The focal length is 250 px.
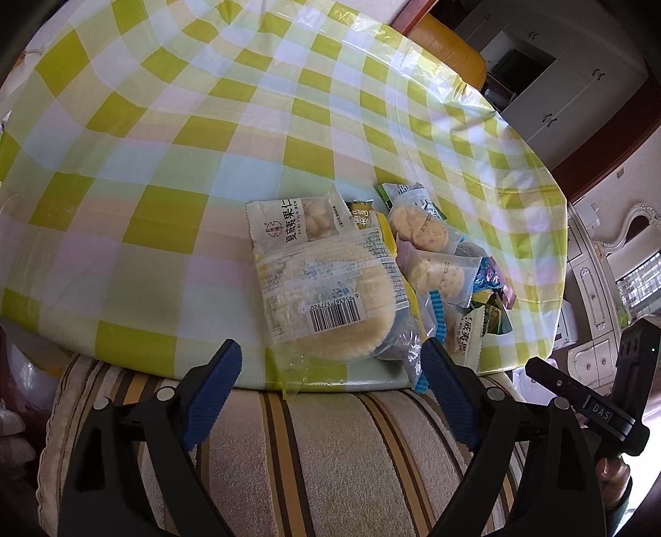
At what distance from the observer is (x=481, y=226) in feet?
1.23

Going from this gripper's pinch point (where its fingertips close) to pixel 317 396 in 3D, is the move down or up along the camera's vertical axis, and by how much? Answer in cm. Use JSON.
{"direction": "down", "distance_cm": 4.4}

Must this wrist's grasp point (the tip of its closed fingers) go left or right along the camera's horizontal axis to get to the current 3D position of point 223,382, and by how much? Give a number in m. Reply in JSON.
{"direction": "left", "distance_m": 0.041}

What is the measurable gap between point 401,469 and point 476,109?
2.384 feet

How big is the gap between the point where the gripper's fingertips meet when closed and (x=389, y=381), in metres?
0.08

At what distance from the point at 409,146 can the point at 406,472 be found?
1.433 ft

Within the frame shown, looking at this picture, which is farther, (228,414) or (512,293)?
(512,293)

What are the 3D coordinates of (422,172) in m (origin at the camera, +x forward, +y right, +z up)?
(0.351, 0.139, 0.157)

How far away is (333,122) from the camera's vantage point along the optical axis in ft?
0.99

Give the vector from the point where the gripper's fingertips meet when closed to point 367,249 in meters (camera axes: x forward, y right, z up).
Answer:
(0.003, 0.019, 0.048)

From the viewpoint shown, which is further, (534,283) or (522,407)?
(534,283)

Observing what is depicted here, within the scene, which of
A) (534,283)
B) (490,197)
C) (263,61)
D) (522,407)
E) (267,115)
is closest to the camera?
(522,407)

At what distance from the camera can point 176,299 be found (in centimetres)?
13.6

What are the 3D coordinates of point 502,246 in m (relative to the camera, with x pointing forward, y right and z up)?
(0.388, 0.312, 0.052)

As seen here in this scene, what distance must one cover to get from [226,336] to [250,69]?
0.38m

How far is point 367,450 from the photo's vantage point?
0.11 metres

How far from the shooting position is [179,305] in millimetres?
136

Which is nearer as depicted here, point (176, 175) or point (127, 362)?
point (127, 362)

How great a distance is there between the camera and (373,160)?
0.30 m

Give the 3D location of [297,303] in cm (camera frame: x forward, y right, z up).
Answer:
(12.8, -1.7, -1.4)

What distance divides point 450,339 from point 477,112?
60.6 centimetres

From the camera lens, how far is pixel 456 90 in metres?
0.45

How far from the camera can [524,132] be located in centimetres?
140.7

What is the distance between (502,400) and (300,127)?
1.022 feet

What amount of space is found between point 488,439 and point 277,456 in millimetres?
93

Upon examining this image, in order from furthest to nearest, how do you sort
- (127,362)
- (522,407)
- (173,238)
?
(173,238) > (127,362) > (522,407)

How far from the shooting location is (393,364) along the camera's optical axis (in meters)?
0.19
